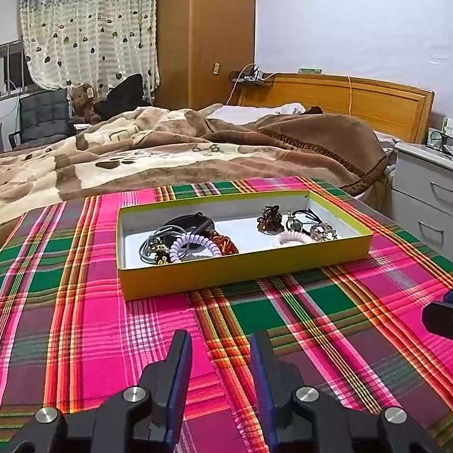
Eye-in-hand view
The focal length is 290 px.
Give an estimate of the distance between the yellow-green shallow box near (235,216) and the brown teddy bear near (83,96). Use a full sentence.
The estimated distance from the brown teddy bear near (83,96) to the yellow-green shallow box near (235,216) is 2.396 meters.

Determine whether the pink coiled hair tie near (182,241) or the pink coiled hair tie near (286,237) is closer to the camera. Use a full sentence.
Comparing the pink coiled hair tie near (182,241) and the pink coiled hair tie near (286,237), the smaller distance from the camera belongs to the pink coiled hair tie near (182,241).

